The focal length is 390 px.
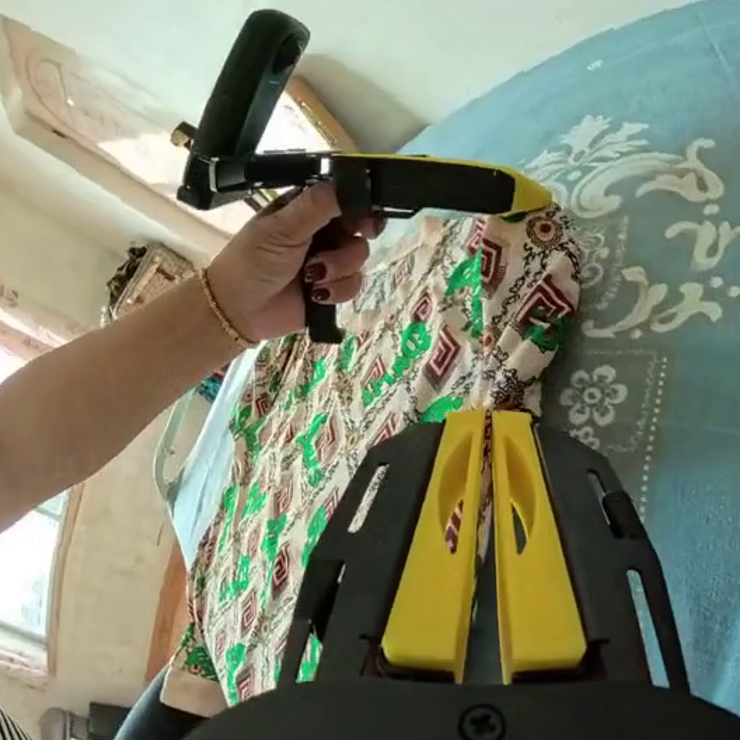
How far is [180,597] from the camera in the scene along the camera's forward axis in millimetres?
2966

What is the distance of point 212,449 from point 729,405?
34.95 inches

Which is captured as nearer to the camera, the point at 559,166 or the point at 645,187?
the point at 645,187

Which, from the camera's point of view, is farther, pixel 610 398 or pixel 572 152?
pixel 572 152

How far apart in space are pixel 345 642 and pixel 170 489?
1.101m

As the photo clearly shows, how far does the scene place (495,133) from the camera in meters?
0.464

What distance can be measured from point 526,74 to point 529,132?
23.4 centimetres

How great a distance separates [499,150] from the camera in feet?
1.390

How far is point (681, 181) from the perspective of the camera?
193mm

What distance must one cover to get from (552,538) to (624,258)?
0.695ft

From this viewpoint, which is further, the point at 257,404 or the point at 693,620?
the point at 257,404

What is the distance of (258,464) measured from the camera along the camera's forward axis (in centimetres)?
54.5

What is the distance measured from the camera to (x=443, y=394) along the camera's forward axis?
0.922ft

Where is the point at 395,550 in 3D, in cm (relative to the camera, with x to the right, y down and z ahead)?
(0.4, 3.5, 7.3)

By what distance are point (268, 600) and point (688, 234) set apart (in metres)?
0.465

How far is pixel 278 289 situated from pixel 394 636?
0.723ft

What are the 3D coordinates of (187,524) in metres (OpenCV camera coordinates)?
(-0.403, 0.306, 0.768)

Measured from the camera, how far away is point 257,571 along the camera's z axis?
0.408 metres

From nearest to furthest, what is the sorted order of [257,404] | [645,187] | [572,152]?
[645,187] → [572,152] → [257,404]

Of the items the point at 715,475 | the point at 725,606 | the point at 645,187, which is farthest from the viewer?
the point at 645,187

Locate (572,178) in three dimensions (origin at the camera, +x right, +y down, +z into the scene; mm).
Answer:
(162, -171, 288)

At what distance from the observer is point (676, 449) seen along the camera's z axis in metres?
0.130

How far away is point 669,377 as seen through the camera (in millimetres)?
149
